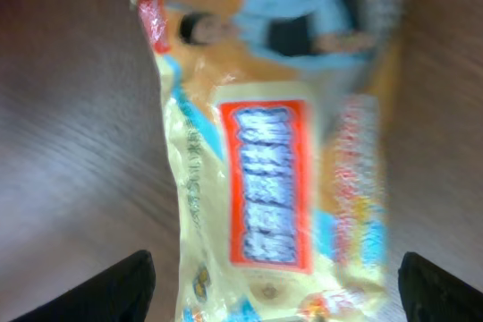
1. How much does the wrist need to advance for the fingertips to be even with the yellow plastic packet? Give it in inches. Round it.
2
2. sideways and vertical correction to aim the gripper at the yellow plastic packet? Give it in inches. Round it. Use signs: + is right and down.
(0, -2)
